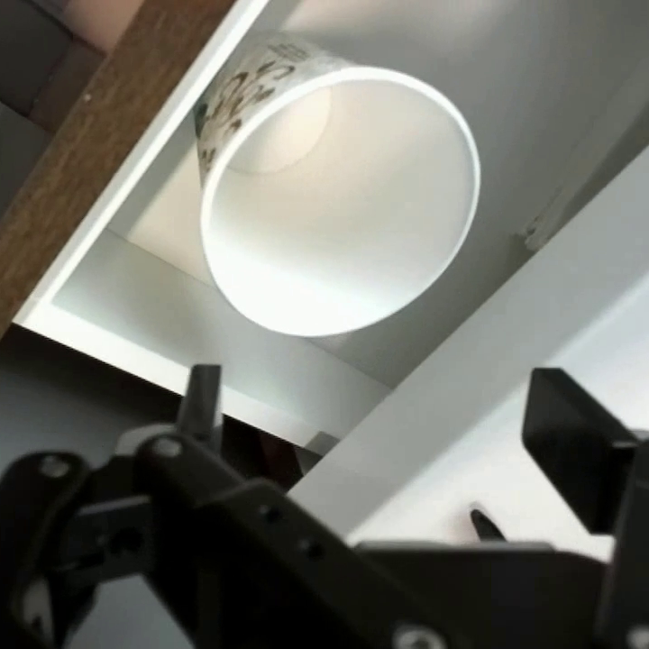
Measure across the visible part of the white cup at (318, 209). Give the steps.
True size ≈ 8.8 cm
Endpoints: (278, 331), (367, 67)
Size in the image = √((367 - 278)² + (331 - 67)²) = 279 px
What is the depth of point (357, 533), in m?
0.25
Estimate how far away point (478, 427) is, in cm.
22.6
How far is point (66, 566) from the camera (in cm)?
10.2
